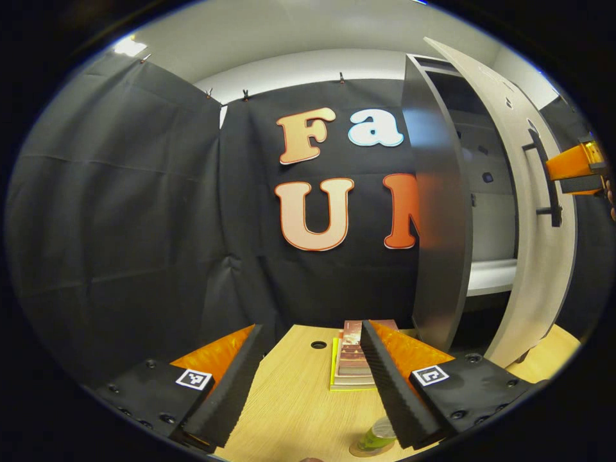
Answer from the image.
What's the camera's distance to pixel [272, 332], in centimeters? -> 87.8 cm
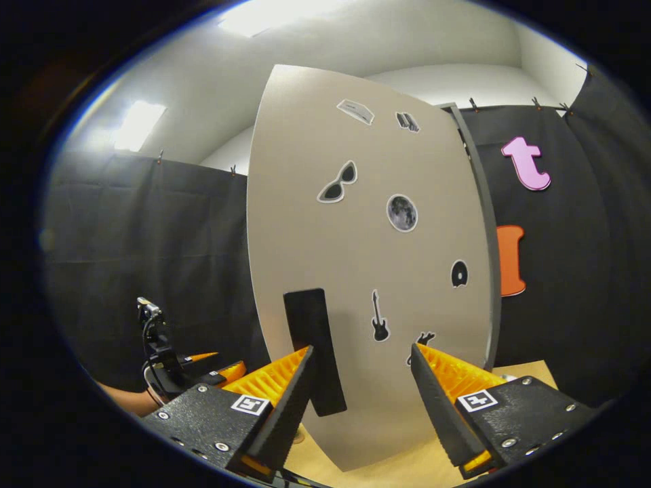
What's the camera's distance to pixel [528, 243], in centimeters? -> 53.1 cm
